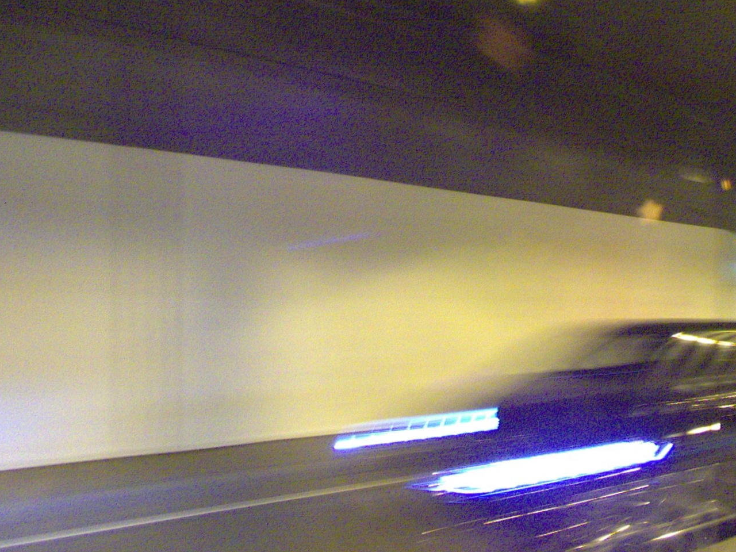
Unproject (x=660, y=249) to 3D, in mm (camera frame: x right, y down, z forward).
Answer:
(4801, -415, 8949)

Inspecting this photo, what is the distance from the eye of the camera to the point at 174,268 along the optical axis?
552 cm

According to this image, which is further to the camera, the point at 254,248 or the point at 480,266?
the point at 480,266

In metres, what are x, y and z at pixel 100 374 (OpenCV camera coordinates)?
(-2.37, 0.85, 5.20)

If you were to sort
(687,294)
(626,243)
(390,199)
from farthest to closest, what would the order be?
(687,294)
(626,243)
(390,199)

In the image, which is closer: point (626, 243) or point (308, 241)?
point (308, 241)

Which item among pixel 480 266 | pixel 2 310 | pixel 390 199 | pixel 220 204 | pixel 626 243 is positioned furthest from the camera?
pixel 626 243

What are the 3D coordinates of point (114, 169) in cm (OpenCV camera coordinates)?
(-226, -90, 533)

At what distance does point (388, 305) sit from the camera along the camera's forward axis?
258 inches

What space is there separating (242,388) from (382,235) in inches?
88.8

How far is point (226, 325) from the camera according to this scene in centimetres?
574

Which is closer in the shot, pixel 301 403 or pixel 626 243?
pixel 301 403

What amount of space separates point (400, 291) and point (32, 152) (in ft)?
12.3

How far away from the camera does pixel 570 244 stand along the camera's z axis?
7.92 meters

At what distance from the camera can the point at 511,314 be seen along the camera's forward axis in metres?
7.42

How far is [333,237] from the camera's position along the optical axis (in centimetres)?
631

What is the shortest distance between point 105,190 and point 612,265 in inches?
269

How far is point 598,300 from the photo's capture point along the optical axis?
8217 mm

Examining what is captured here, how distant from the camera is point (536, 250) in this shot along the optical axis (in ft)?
25.2

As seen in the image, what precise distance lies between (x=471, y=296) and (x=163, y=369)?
368cm

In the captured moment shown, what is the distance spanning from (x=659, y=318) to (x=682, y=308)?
2.14 feet

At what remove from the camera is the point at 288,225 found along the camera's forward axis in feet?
20.0

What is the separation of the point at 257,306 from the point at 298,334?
0.53 meters
